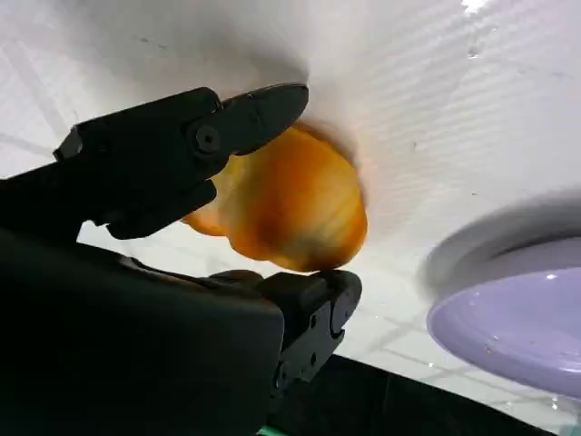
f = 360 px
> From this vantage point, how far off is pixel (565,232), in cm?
Approx. 15.9 cm
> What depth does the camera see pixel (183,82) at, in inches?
Approx. 5.9 in
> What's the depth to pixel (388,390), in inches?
Approx. 31.2 in
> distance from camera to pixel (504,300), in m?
Approx. 0.210 m
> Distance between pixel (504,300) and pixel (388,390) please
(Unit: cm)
Approx. 67.6 cm
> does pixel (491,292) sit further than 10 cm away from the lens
Yes
